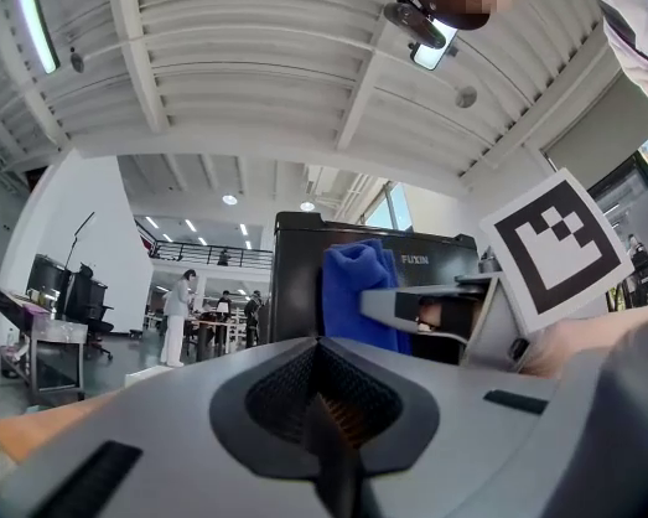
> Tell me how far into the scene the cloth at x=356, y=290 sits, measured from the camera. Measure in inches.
7.2 in
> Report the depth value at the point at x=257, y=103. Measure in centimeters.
137.6 cm
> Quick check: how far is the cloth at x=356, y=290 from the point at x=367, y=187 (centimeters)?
582.7 cm
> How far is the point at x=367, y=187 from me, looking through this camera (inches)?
213.3 in
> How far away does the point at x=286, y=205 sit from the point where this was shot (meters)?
6.269 m
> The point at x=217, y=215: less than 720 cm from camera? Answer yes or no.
yes
